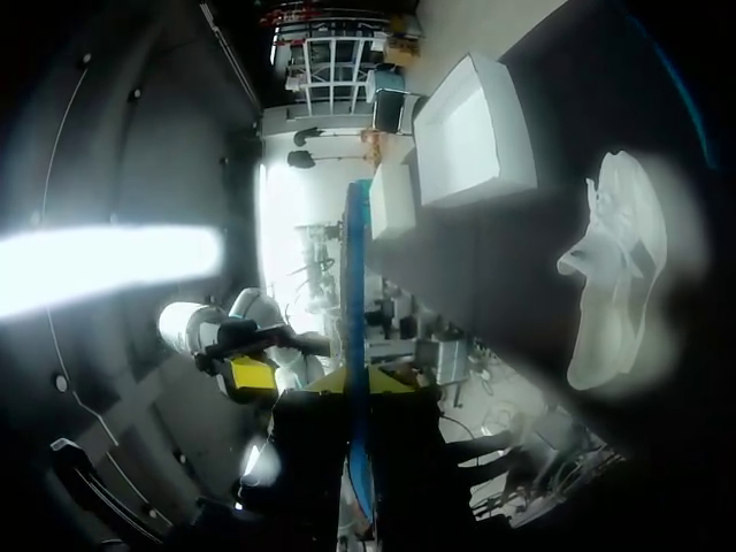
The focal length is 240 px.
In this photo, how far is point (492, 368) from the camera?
157.9 centimetres

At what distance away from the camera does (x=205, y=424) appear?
8.292 ft

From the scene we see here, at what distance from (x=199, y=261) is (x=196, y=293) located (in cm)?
50.0

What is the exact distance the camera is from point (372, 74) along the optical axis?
2612 mm

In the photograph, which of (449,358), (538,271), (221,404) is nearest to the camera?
(538,271)

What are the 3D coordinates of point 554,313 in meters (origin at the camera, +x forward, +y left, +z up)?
(0.325, -0.345, -0.064)

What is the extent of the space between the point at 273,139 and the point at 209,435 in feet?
17.855

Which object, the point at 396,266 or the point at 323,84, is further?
the point at 323,84

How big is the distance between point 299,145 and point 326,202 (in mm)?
1312

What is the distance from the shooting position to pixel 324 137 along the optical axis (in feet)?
13.665

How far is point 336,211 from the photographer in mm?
4306

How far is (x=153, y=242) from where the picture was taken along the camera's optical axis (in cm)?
205.5

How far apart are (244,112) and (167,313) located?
4.951 meters

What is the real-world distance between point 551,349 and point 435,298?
57.4cm

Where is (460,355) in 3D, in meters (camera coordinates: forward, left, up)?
(1.898, -0.868, -0.679)

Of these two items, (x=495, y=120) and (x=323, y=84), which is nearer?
(x=495, y=120)

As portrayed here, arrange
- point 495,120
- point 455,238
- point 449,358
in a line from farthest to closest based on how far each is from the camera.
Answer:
1. point 449,358
2. point 455,238
3. point 495,120

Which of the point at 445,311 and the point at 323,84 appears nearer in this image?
the point at 445,311

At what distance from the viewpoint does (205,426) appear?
8.252 ft

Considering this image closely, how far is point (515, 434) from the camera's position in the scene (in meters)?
1.173

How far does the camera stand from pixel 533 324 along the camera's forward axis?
0.385 metres

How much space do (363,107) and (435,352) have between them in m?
4.466

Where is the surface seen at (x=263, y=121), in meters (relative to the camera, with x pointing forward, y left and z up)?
(4.024, 2.014, 3.265)
